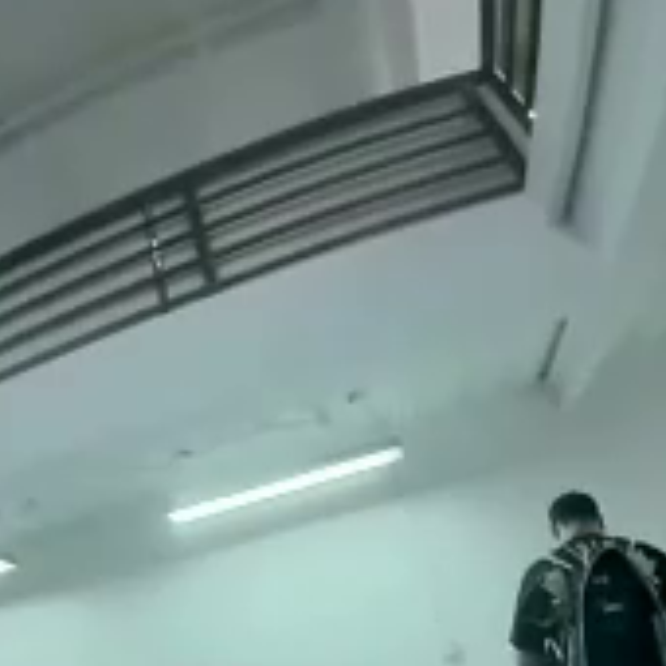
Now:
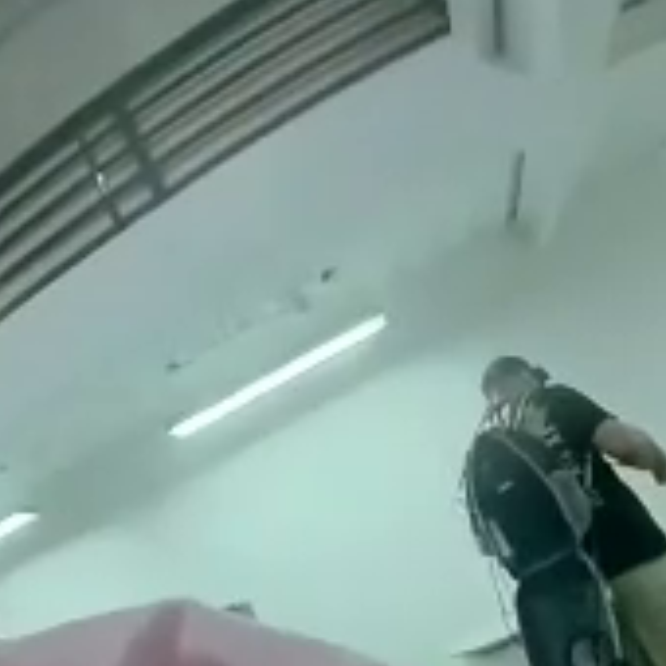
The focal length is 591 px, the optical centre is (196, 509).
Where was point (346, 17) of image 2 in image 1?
[426, 155]
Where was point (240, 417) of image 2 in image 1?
[239, 516]
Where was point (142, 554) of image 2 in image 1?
[111, 630]
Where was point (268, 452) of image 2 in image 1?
[258, 556]
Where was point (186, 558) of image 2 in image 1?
[152, 640]
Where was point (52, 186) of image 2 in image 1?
[109, 251]
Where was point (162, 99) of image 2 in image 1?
[233, 194]
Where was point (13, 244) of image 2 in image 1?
[57, 298]
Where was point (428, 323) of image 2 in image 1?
[441, 464]
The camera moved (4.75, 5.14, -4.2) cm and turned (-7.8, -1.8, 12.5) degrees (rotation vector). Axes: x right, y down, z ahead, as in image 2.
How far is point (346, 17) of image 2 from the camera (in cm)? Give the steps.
Same point in image 1: (426, 155)
Lens distortion: too large to triangulate
Depth by eye ≈ 219.5 cm
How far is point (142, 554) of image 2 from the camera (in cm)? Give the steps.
Same point in image 1: (111, 630)
Lens distortion: small
With the camera's turn undone = (111, 630) rotated by (7.8, 1.8, -12.5) degrees = (150, 561)
Disparity in x = 150 - 142 = 8 px, too small to triangulate
Depth by eye ≈ 363.1 cm
